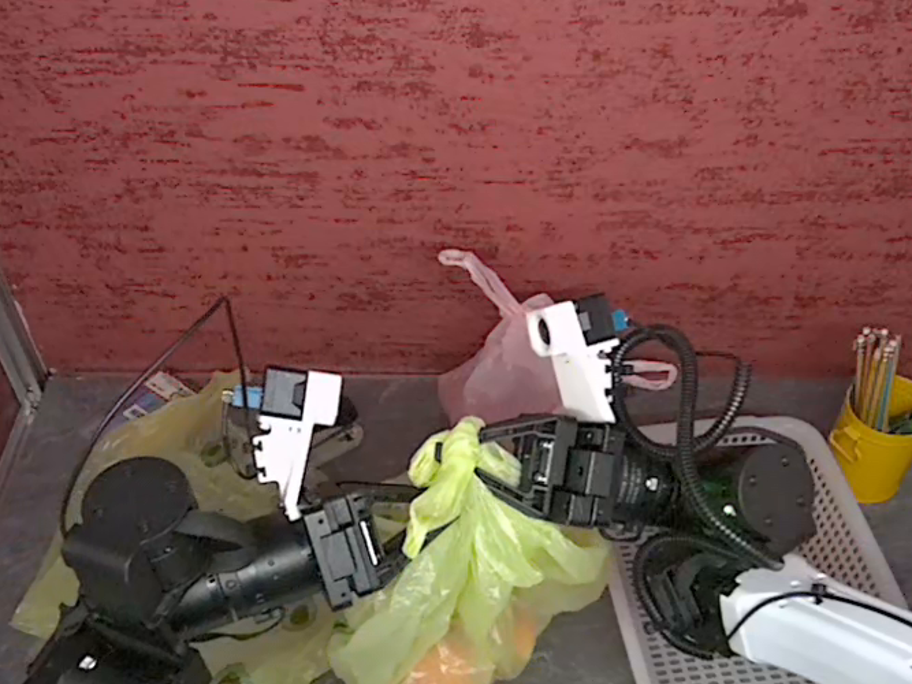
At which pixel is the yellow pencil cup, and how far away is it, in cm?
(882, 465), 107.1 cm
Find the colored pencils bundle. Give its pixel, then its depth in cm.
(877, 350), 102.4 cm
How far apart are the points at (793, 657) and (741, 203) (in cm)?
61.4
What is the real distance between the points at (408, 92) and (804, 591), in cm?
62.8
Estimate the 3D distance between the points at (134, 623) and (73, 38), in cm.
64.7
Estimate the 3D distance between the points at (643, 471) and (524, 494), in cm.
8.2
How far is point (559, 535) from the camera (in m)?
0.635
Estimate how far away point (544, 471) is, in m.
0.616
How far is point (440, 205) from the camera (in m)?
1.064
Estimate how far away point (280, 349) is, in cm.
123.4
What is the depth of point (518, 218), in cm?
108.2
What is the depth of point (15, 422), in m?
1.245
